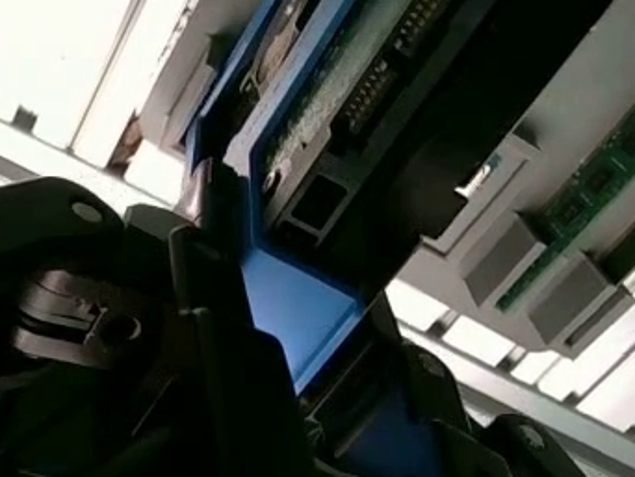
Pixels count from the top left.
distance from camera to the point at x=561, y=162: 30.0 cm.
the point at x=149, y=51 observed depth: 27.3 cm.
deeper of the point at x=622, y=232 and the point at x=12, y=30: The point at x=622, y=232.
